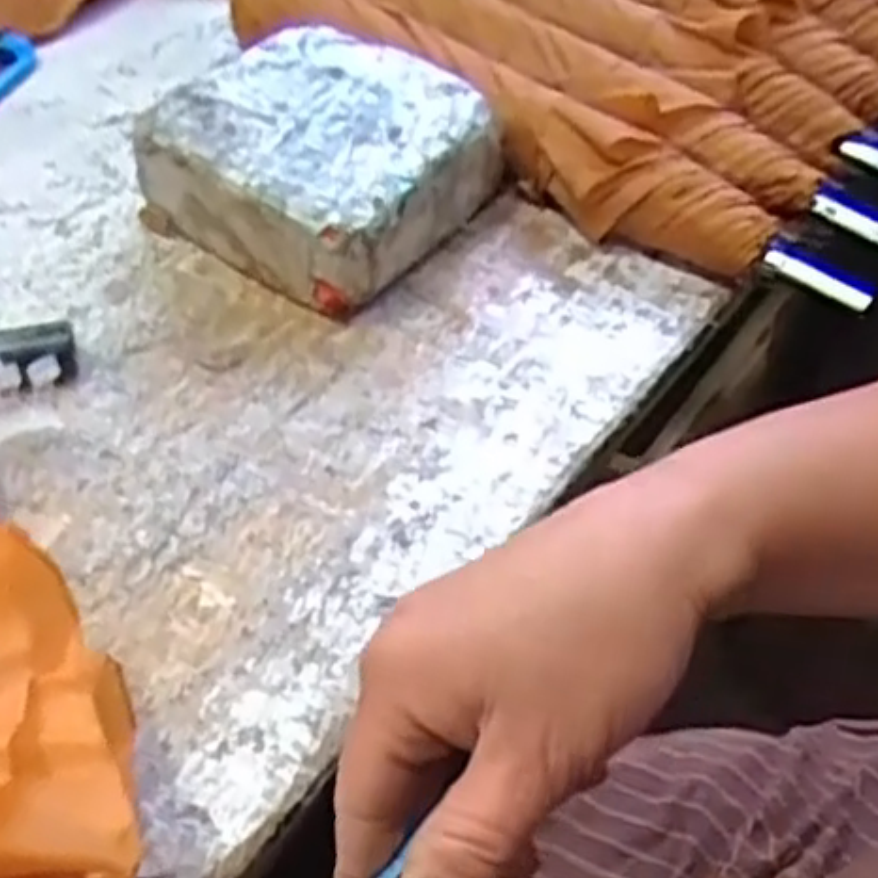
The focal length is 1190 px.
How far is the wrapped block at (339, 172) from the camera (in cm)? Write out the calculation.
Endpoints: (178, 84), (453, 235)
Real size ≈ 13.6 cm
Apparent size = sqrt((453 - 178)^2 + (235 - 84)^2) = 314 px
Distance = focal length * real size / apparent size = 1190 * 13.6 / 314 = 51.5 cm
